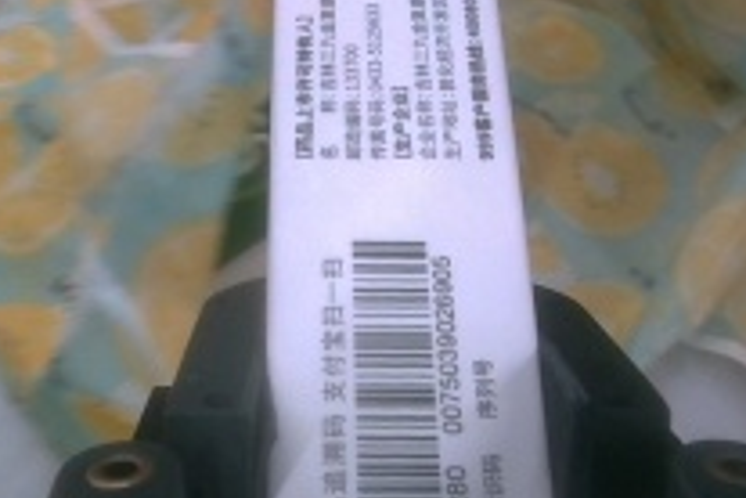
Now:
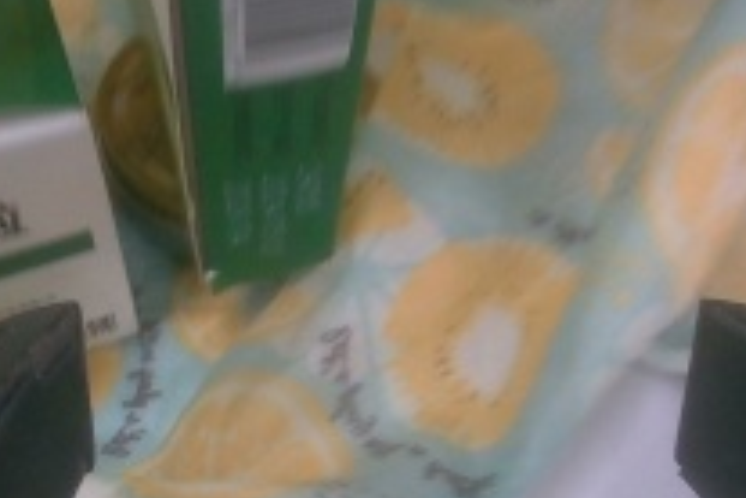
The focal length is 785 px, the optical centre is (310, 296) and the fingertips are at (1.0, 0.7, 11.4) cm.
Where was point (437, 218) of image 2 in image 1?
[574, 265]
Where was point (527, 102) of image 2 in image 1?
[643, 199]
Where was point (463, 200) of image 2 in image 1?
[591, 255]
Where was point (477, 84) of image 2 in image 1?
[616, 184]
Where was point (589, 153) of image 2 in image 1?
[671, 235]
